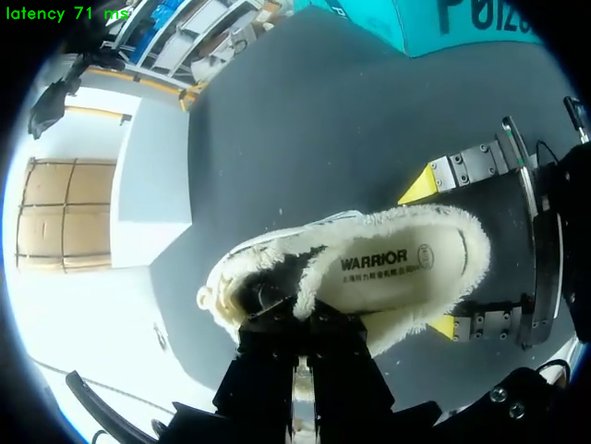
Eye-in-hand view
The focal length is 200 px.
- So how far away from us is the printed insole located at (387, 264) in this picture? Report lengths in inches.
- Around 4.9 in
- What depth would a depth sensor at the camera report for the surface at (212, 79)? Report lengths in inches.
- Around 12.0 in
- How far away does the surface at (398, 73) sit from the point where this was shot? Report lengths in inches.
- Around 5.3 in
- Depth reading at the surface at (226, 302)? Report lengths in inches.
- Around 5.1 in
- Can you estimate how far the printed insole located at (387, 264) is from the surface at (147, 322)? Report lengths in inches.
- Around 58.7 in
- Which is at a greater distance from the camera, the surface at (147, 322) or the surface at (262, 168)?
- The surface at (147, 322)
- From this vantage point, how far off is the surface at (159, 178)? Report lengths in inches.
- Around 10.6 in
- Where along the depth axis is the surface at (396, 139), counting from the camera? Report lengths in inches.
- Around 5.6 in
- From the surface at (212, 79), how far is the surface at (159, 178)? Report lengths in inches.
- Around 10.0 in
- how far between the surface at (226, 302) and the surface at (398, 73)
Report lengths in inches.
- Around 10.4 in
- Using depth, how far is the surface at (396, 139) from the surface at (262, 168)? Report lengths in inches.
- Around 5.9 in
